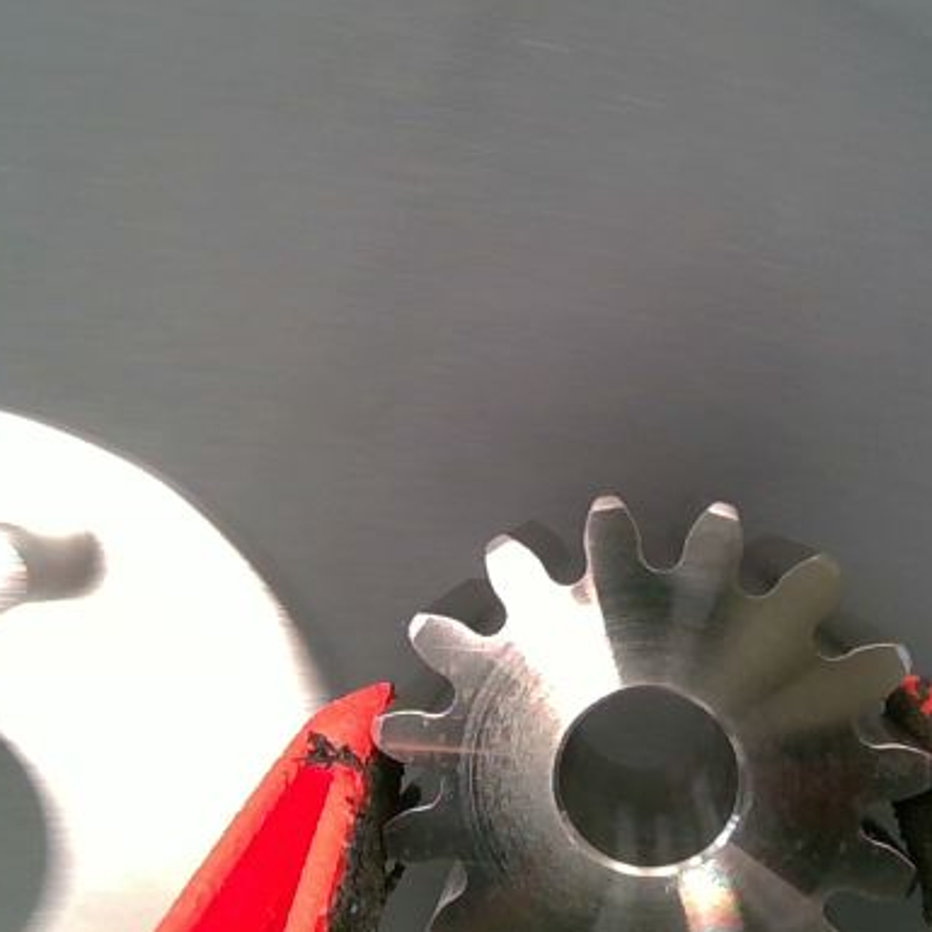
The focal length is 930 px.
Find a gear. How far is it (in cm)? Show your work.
Position in the image: (654, 761)
Endpoints: (435, 789), (923, 752)
Size in the image = √((923 - 435)² + (789 - 752)²) = 489 px
True size ≈ 4.2 cm
Distance = focal length · true size / size in the image = 930 · 4.2 / 489 = 8.0 cm
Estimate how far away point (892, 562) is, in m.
0.156
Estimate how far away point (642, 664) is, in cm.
7.9
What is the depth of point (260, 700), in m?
0.147
